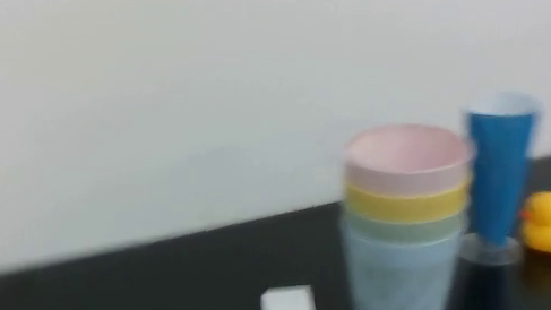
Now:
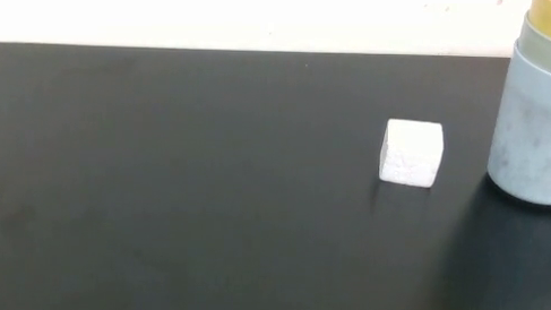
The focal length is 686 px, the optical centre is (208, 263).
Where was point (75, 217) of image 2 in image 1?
out of view
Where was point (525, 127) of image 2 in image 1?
[372, 284]
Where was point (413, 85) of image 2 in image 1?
[282, 245]
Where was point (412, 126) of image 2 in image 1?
[282, 297]
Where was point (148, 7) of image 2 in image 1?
[38, 227]
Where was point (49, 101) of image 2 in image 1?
out of view
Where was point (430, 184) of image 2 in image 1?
out of view
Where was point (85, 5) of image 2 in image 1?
out of view
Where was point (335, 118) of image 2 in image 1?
[221, 294]
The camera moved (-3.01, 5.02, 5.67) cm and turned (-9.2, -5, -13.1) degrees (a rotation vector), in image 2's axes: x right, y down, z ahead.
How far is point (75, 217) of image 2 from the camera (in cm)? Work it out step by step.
Match in image 1: out of view, so can't triangulate
Depth by eye ≈ 40.5 cm
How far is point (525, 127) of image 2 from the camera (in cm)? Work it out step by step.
Match in image 1: (372, 284)
Lens distortion: small
With the camera's turn undone = (372, 284) rotated by (9.2, 5, 13.1) degrees = (440, 218)
Shift in y = 218 - 127 = 91 px
Pixels from centre = 218 - 263 = -45 px
Depth = (focal length * move down - pixels from centre * move ahead) / shift = (686 * 5.02 - (-45) * 5.67) / 91 = (3443.72 - (-255.15)) / 91 = 3698.87 / 91 = 40.6 cm
